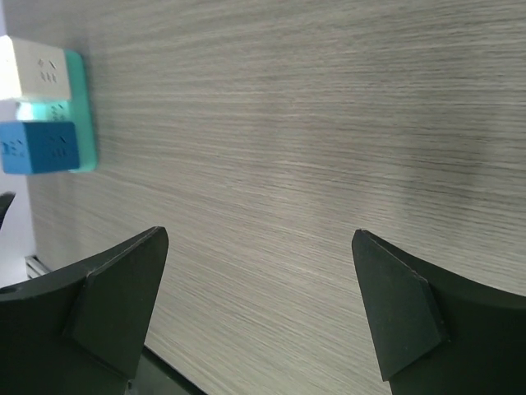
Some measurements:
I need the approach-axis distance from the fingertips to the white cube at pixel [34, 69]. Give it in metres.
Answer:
0.247 m
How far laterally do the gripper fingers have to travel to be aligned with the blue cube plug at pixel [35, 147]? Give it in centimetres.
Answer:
25.3 cm left
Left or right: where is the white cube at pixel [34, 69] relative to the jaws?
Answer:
Left
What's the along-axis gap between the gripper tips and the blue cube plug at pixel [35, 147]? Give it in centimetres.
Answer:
18.7 cm
